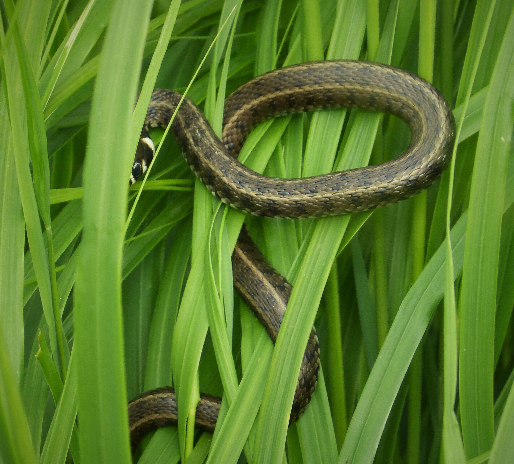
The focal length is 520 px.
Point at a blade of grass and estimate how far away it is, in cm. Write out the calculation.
Position in the image: (308, 296)
Opposite edges: (259, 460), (394, 5)
Span in the image = sqrt((394 - 259)^2 + (460 - 5)^2) = 475 px
Real span: about 23.0 cm
Depth = focal length * real span / span in the image = 520 * 23.0 / 475 = 25.2 cm
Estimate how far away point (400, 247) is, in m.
0.295
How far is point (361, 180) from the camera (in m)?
0.281
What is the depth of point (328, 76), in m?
0.308
